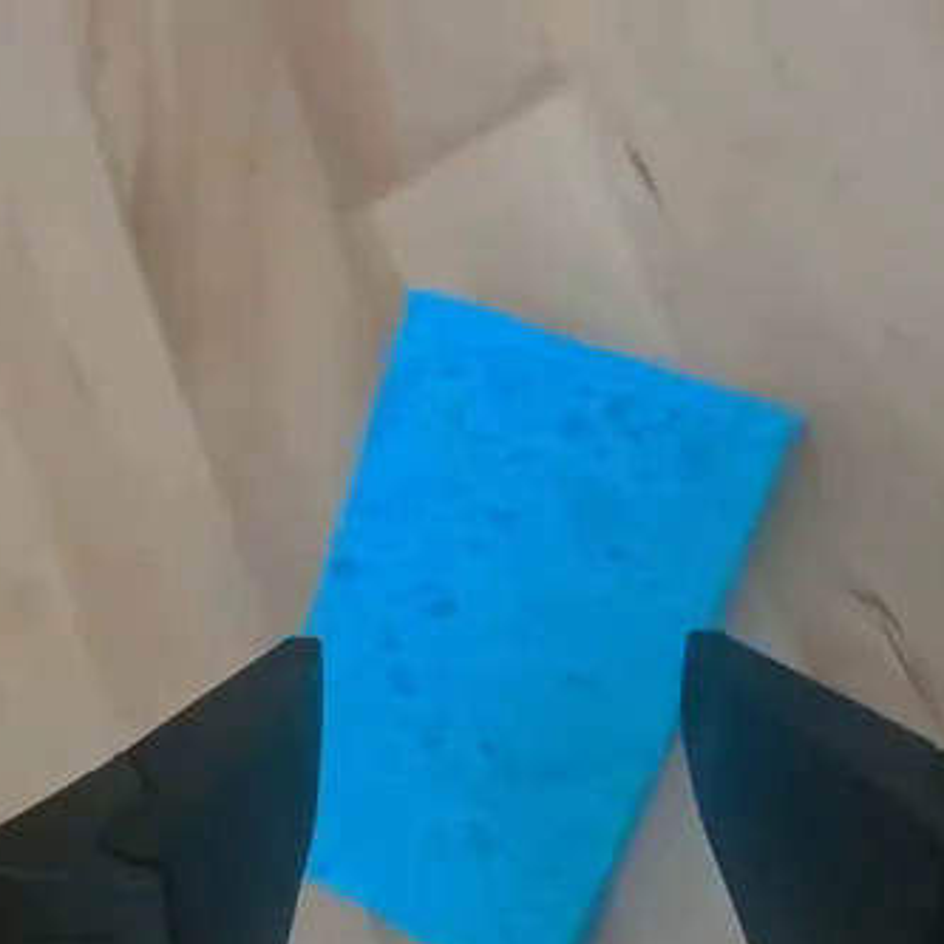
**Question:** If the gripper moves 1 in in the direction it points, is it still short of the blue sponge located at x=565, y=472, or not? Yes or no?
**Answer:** Yes.

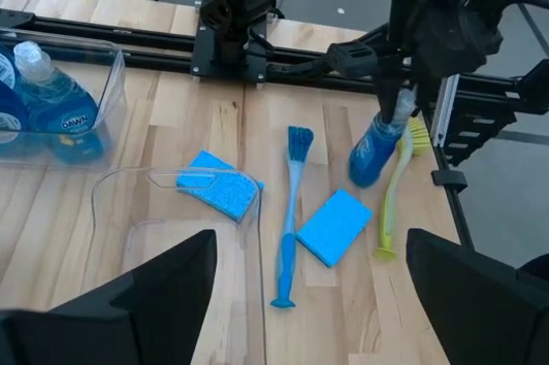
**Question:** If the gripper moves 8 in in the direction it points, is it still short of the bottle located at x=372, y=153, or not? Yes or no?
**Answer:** Yes.

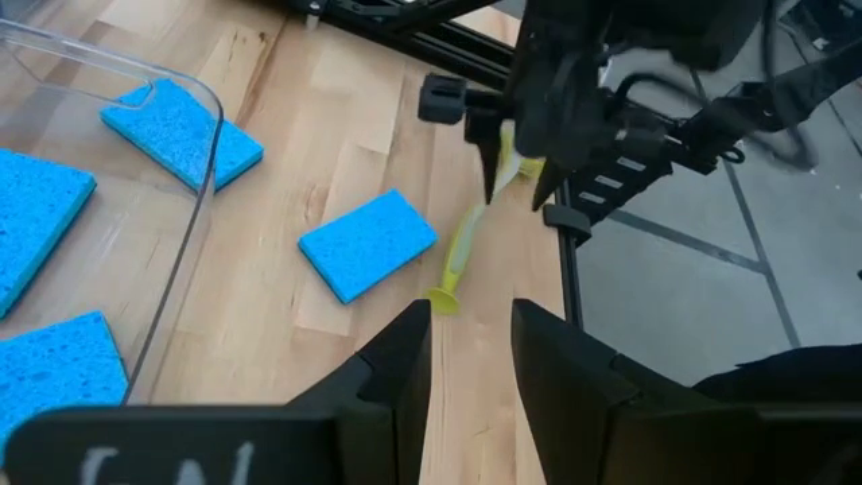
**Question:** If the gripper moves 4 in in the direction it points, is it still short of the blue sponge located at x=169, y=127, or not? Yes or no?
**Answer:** Yes.

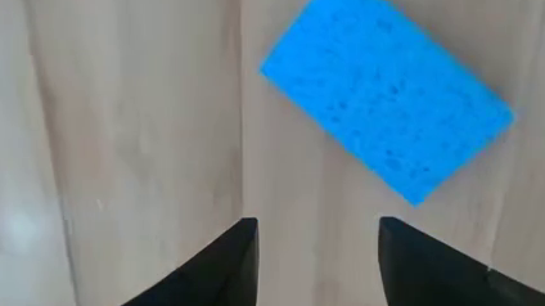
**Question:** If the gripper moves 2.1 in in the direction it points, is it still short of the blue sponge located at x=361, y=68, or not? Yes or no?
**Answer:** Yes.

